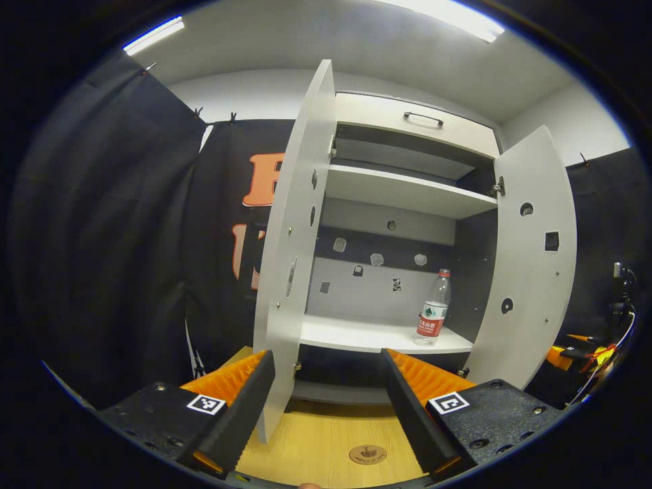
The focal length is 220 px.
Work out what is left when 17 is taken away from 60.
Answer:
43
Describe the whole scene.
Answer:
A white cabinet stands with both doors open, showing shelves and a clear bottle with a red cap. Black curtains hang around it, and lights shine from the ceiling. The black and orange jaws of a gripper reach in from the bottom of the view.
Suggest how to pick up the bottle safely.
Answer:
Grip its body gently and keep it upright.
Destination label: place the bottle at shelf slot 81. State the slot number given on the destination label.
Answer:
The label gives shelf slot 81.
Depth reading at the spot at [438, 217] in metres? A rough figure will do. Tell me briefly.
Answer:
Estimated at 0.73 metres.
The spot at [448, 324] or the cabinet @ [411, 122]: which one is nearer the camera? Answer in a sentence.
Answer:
It looks like the cabinet @ [411, 122] is nearer.
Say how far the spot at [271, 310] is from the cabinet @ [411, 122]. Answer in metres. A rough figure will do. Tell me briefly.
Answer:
Approximately 0.61 metres.
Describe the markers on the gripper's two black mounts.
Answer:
Each mount carries a square black-and-white fiducial-style marker.
